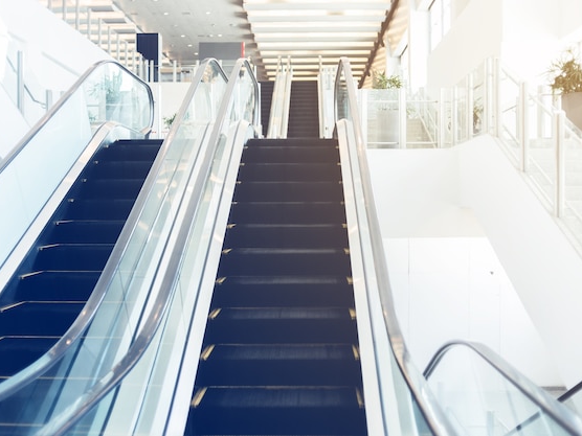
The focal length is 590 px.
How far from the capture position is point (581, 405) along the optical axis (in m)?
3.36

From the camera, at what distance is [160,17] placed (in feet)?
65.5

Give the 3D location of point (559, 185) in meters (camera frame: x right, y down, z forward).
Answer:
(2.03, -0.25, 4.40)

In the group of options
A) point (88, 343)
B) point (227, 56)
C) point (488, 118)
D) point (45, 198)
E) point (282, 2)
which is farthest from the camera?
point (227, 56)

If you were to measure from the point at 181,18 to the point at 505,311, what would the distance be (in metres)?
14.7

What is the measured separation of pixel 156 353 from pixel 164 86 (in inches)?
542

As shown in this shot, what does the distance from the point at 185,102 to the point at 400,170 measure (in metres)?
3.43

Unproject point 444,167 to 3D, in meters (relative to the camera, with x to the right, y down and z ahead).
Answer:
(2.01, -0.66, 7.67)

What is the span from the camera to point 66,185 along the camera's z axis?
5.32m

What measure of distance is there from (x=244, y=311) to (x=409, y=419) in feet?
5.95

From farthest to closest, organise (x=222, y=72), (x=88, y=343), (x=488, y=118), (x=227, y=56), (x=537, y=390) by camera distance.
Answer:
(x=227, y=56) → (x=222, y=72) → (x=488, y=118) → (x=88, y=343) → (x=537, y=390)

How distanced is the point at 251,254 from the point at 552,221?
234 cm

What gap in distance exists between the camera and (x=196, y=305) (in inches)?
152

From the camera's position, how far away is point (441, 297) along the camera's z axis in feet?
37.3

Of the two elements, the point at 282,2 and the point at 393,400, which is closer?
the point at 393,400

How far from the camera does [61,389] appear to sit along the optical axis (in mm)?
2681

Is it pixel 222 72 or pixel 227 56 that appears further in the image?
pixel 227 56

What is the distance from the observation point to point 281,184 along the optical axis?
5564 millimetres

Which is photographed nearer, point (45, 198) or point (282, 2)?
point (45, 198)

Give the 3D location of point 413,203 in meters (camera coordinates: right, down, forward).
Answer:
(1.62, -0.19, 7.71)

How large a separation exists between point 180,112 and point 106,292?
2405 millimetres

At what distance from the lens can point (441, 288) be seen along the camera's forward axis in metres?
11.4

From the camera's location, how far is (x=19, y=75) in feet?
22.1
